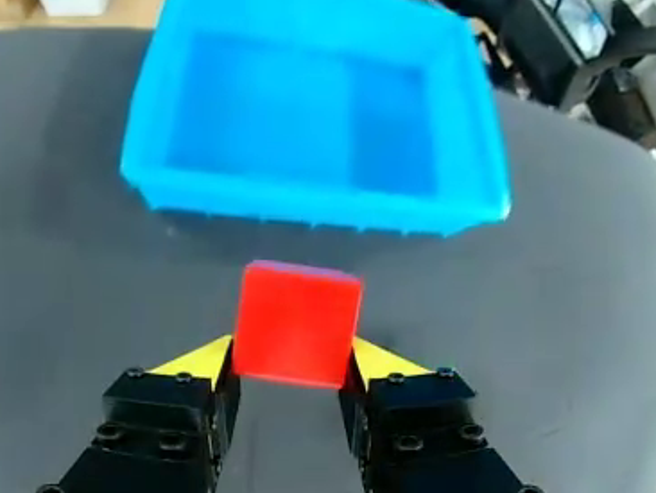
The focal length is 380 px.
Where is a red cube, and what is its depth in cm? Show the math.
Pixel: (296, 323)
Edge pixels: (237, 316), (354, 334)
Size in the image = sqrt((354 - 237)^2 + (334 - 316)^2) = 118 px
Actual size: about 3.2 cm
Distance = focal length * actual size / size in the image = 380 * 3.2 / 118 = 10.3 cm
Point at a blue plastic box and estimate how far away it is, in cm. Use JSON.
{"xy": [300, 97], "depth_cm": 28.3}
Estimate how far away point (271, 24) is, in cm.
27.6
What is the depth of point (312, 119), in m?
0.279
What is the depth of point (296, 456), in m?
0.203
